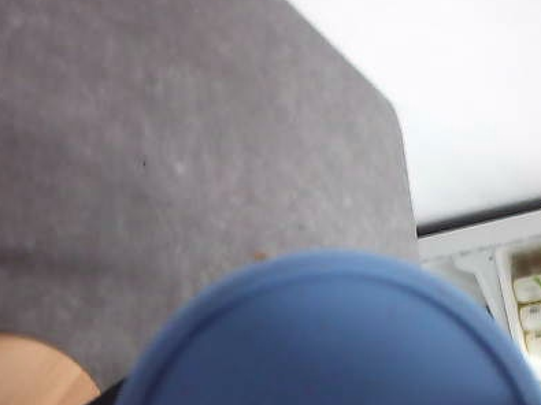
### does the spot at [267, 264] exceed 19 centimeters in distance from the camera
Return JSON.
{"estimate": false}

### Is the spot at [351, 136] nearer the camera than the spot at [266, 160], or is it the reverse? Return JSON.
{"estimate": "spot at [266, 160]"}

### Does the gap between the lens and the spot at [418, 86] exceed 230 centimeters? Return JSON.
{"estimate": false}

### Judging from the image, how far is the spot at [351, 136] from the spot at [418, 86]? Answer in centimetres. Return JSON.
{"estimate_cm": 22.0}

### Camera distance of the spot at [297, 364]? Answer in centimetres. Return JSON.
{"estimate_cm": 8.7}

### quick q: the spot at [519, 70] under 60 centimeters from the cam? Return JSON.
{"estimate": false}

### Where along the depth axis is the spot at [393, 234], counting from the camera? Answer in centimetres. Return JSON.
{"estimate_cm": 89.6}

